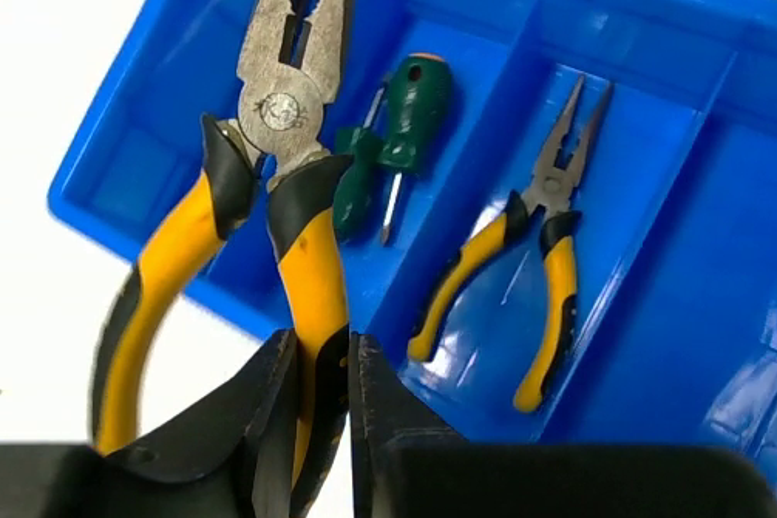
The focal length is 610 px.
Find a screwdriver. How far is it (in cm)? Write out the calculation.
Location: (417, 95)
Opposite edges: (390, 236), (427, 55)
Size in the image = sqrt((427 - 390)**2 + (236 - 55)**2) = 185 px
Actual size ~ 9.3 cm
Depth = focal length * actual size / size in the image = 610 * 9.3 / 185 = 30.7 cm
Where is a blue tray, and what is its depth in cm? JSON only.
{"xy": [714, 240], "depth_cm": 27.6}
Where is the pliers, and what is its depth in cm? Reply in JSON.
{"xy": [552, 186], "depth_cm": 29.0}
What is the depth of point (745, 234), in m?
0.273
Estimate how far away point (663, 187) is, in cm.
27.6
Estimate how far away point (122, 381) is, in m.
0.142
